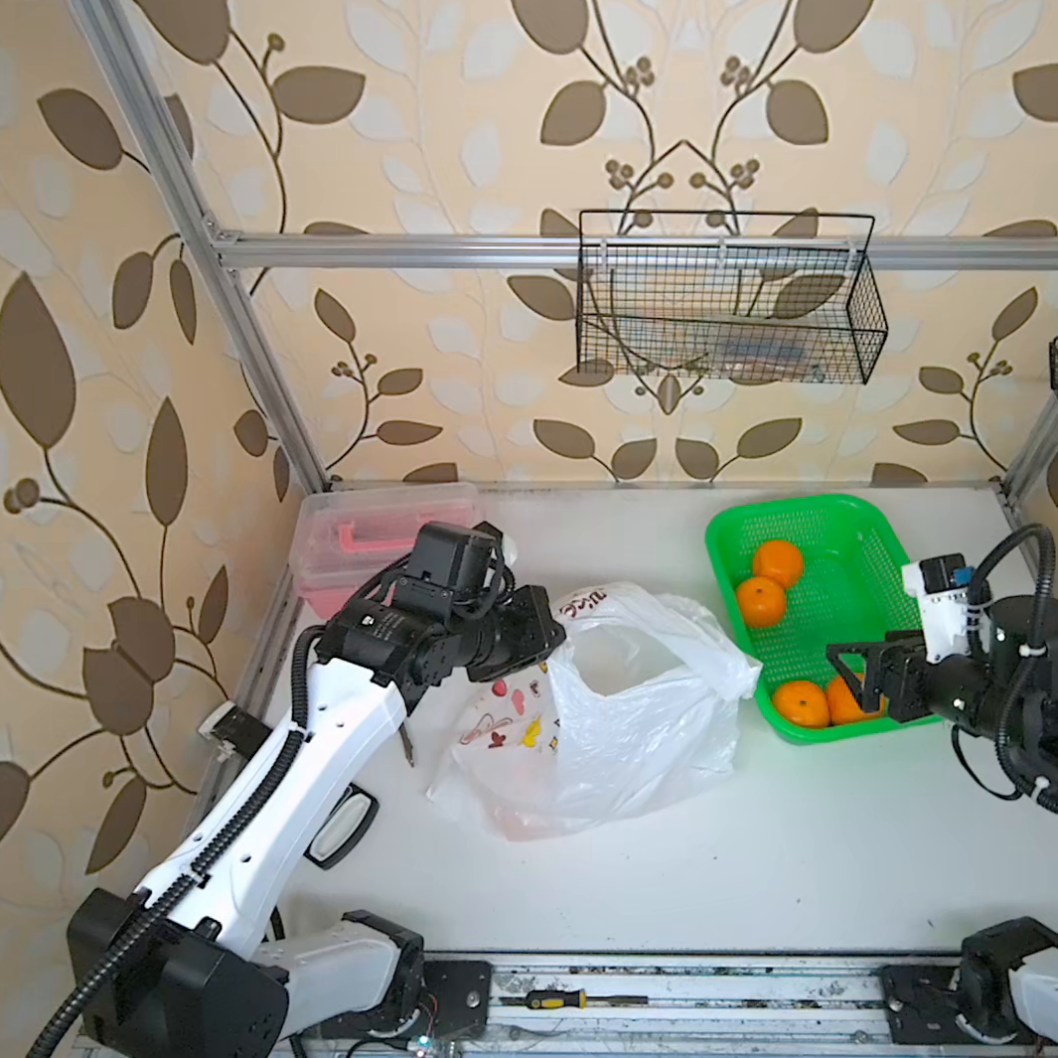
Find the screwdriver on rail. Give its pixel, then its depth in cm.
(542, 999), 74.4 cm
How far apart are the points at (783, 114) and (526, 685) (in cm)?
71.4
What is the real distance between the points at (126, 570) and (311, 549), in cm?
25.4
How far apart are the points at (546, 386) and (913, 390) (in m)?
0.56
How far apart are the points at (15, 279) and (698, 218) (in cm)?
72.1
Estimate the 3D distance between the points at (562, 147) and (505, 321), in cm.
24.4
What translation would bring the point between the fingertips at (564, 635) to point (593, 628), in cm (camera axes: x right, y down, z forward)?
3.1, -0.8, -1.2
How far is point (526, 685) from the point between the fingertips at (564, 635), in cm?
10.4
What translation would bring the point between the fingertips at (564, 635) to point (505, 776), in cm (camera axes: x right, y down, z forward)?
-7.0, 16.2, 4.3
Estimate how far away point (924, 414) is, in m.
1.14
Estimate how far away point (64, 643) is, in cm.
72.4
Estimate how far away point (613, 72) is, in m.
0.81
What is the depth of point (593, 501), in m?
1.22
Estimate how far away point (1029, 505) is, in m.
1.25
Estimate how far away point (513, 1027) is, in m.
0.73
